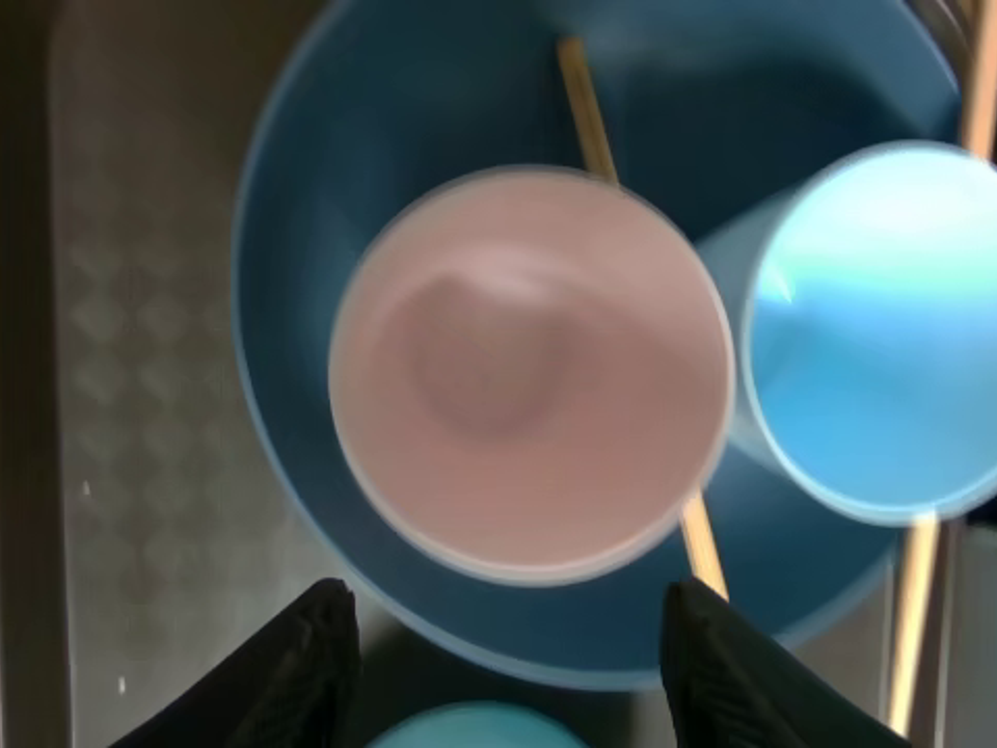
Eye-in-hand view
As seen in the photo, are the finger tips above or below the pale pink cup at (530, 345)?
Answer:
Below.
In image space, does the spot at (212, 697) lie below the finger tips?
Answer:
Yes.
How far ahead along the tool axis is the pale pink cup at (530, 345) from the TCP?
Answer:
54 mm.
